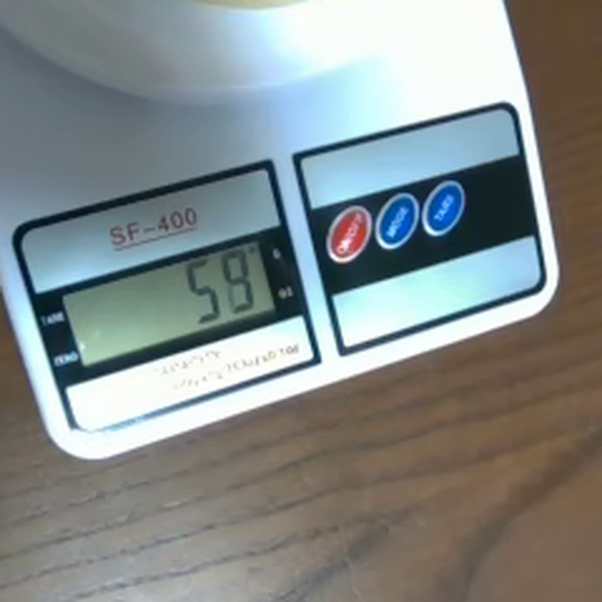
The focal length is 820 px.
In real life, the display is about 5.1cm long.
The width of the display is 1.8cm.
From the lens, the scale is about 20.9cm away.
